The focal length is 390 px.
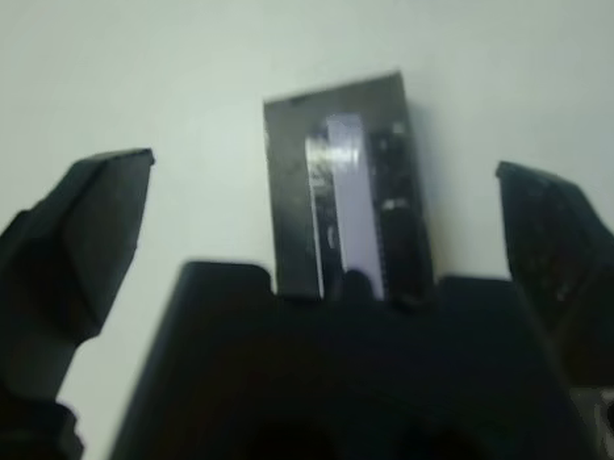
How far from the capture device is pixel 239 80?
217 mm

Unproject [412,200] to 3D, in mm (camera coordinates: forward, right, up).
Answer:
(143, 39, 11)

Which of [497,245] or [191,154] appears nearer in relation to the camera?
[497,245]

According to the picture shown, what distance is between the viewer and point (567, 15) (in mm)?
150

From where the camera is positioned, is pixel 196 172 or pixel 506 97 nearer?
pixel 506 97

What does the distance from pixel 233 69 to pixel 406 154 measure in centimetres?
12.7

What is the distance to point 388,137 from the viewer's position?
0.15 metres

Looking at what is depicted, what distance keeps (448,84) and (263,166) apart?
0.332ft

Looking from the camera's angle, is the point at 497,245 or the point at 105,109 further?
the point at 105,109

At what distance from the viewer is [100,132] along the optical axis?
0.25 metres

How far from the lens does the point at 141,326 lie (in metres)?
0.24

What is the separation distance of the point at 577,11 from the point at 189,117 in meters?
0.20

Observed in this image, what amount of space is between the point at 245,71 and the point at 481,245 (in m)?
0.16

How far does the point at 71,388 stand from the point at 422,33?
28.8 centimetres

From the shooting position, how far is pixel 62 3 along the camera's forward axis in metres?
0.27

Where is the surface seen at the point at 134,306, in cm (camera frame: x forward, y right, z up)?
(23.9, -10.2, -4.5)

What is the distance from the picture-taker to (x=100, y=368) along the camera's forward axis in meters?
0.25

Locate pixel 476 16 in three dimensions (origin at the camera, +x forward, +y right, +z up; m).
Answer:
(0.166, 0.077, 0.097)

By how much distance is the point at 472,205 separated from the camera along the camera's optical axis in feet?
0.54

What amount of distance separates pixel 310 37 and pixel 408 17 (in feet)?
0.17

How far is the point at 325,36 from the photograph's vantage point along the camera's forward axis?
197 millimetres
